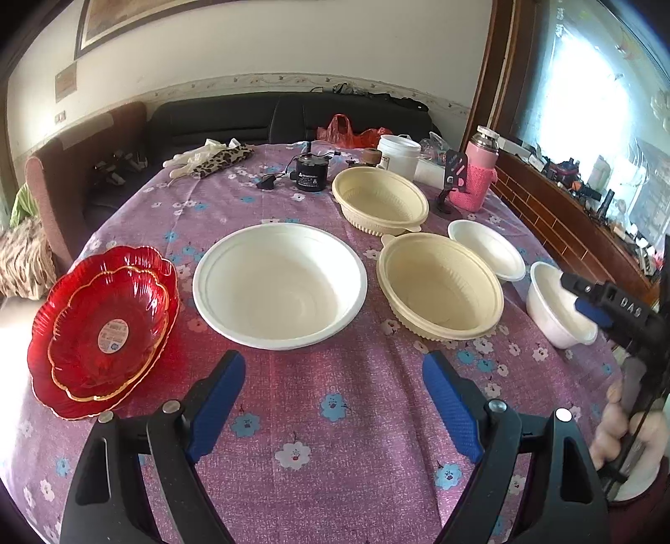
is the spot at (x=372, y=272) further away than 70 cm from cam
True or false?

False.

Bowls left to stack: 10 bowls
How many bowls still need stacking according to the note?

The note says 10 bowls are left to stack.

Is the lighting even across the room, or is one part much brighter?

Much brighter at the window

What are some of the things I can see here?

There are red, white and cream bowls, a pink bottle, a patterned glove, a red plastic bag, a sofa and a framed picture.

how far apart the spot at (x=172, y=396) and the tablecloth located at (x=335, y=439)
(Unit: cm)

14.0 cm.

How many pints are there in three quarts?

There are six pints in three quarts.

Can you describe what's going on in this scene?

A table with a flowered purple cloth is set with red, white and cream bowls, with a pink bottle and other small items towards the back. Two dark gripper fingers with blue pads reach in from the bottom, and a hand holds another dark gripper on the right. Behind the table are a dark sofa and a bright window.

